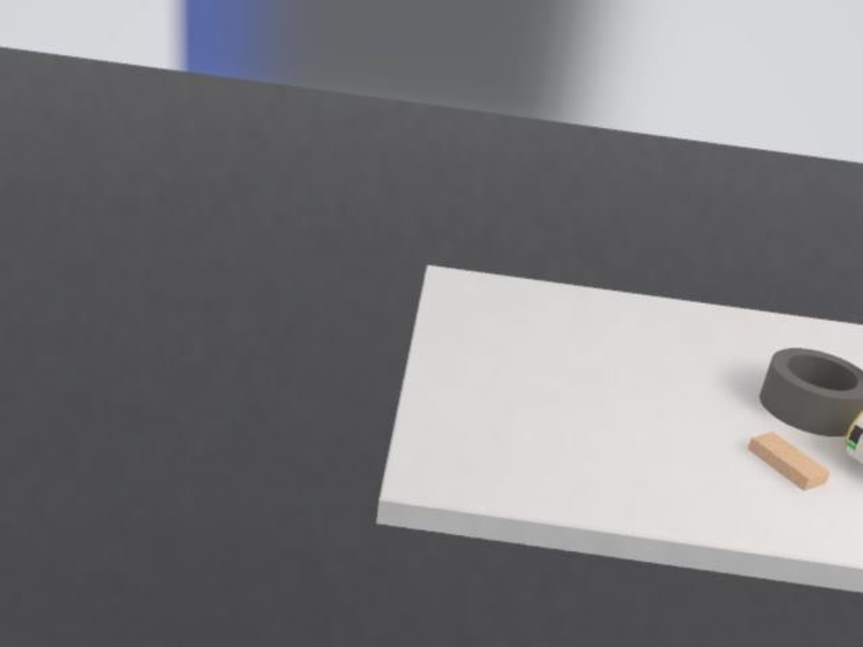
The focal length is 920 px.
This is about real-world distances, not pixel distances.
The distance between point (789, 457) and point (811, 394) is 9.5 cm.
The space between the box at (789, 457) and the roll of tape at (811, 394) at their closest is 5.3 cm.
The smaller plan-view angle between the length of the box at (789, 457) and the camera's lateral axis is 60 deg.
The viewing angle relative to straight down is 63 deg.
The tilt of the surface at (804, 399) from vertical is 0 deg.
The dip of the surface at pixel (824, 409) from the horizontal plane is 90 deg.
